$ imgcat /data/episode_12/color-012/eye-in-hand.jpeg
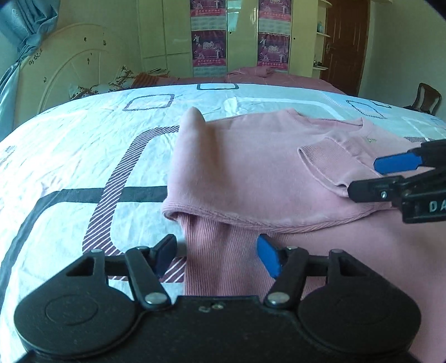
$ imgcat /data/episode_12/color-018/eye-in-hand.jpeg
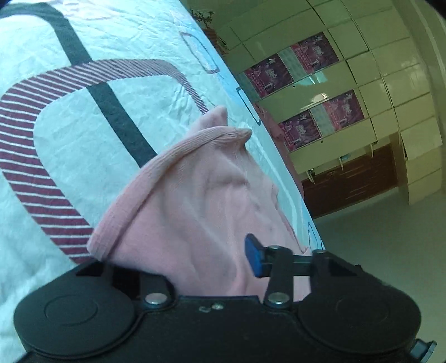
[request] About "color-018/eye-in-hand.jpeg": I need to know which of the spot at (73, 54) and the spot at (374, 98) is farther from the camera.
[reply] the spot at (374, 98)
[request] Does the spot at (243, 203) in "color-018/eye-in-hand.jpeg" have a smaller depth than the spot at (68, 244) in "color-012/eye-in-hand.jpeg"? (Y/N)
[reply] N
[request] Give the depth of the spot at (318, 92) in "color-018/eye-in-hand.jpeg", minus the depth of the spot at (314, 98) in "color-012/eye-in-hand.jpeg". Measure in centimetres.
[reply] 155.4 centimetres
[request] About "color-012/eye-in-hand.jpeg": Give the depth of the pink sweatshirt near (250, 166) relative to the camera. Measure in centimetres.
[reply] about 22.6 centimetres
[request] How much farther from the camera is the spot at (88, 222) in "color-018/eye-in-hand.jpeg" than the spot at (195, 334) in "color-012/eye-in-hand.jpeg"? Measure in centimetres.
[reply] 4.7 centimetres
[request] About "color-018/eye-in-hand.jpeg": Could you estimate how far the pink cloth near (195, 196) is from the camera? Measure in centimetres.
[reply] about 15.6 centimetres
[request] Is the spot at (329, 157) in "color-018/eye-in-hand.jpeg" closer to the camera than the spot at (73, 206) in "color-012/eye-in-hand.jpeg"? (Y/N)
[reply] N
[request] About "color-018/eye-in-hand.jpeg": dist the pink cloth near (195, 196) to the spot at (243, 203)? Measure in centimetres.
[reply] about 7.8 centimetres
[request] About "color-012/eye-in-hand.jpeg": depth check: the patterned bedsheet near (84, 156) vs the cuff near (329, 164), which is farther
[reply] the patterned bedsheet
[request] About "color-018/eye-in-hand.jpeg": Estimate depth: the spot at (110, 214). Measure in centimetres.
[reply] about 8.0 centimetres
